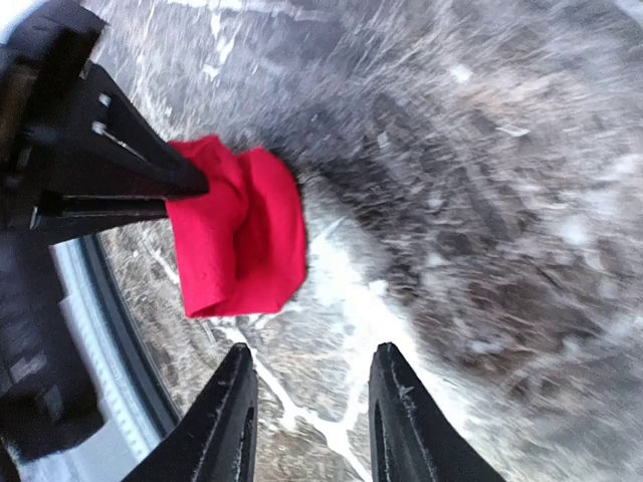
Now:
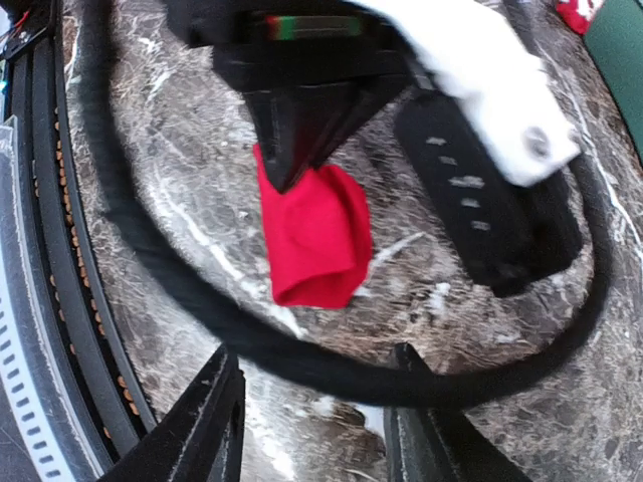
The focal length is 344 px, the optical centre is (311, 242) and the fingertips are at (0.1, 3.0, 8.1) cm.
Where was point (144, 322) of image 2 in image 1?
[163, 353]
